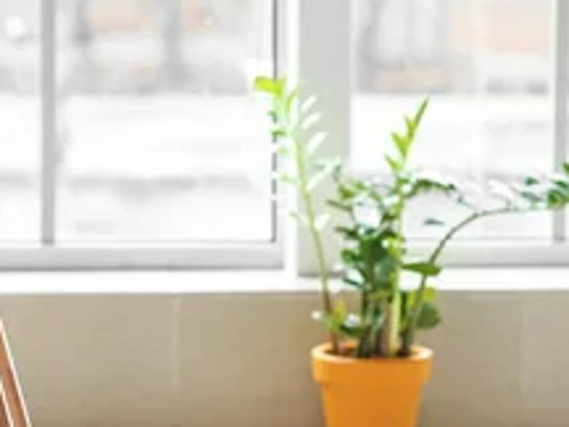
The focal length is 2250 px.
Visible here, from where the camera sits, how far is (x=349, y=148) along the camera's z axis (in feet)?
15.4

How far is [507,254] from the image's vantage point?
485cm

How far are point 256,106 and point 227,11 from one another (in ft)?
0.70

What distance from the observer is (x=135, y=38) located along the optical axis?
15.7 feet

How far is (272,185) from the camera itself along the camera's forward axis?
4831 mm

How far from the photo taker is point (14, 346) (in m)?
4.48

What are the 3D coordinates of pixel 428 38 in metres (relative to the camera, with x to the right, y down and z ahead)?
(0.31, -0.38, 4.86)

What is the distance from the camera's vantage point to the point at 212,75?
4.82m

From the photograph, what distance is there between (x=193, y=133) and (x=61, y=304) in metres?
0.55

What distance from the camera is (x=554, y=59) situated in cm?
486

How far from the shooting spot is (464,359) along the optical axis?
182 inches

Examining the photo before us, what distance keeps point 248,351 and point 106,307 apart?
0.30 m

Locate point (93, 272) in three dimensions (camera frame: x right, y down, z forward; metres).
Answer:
(-0.40, 0.13, 4.76)

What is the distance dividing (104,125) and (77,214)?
20 centimetres

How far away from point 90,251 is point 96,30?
471 mm

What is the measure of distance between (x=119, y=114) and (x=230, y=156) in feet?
0.85

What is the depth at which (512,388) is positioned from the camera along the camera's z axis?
463cm

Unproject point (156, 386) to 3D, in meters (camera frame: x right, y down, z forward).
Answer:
(-0.26, 0.35, 4.54)
